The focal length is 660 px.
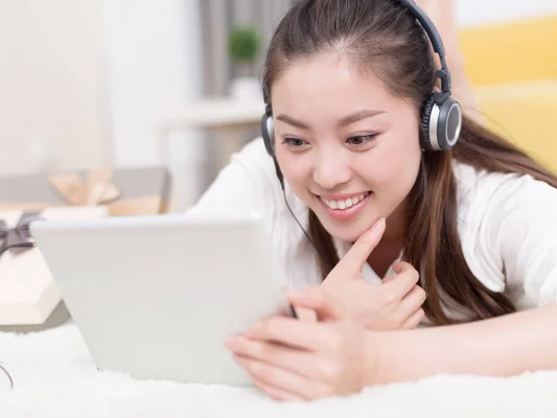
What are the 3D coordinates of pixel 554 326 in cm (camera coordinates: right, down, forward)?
(27, 11, 64)

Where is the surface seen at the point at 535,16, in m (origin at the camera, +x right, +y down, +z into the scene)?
(1.08, -0.81, 2.76)

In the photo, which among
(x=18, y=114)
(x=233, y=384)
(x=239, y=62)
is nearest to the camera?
(x=233, y=384)

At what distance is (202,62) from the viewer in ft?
11.3

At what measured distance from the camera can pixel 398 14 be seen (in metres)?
0.86

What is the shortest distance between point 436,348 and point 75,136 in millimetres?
2613

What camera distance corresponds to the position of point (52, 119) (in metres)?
2.84

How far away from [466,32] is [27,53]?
1.84 metres

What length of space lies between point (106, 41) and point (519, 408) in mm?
2923

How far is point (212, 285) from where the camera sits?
59cm

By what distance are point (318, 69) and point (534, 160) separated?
1.30ft

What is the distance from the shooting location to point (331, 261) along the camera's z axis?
41.2 inches

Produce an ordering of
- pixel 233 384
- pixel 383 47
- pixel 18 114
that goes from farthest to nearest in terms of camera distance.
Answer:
pixel 18 114
pixel 383 47
pixel 233 384

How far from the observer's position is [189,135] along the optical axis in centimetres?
354

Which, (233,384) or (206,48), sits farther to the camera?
(206,48)

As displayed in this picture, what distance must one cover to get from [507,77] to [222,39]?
4.80 ft

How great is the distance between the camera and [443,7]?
1.61 metres

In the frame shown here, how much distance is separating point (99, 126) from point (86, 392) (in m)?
2.61

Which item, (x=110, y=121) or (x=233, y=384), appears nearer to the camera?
(x=233, y=384)

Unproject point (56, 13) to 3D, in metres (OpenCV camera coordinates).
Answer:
(-0.95, -0.84, 2.82)

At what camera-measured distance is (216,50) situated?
134 inches

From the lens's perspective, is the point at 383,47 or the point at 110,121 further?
the point at 110,121

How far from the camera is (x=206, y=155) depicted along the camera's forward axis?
3.58 meters
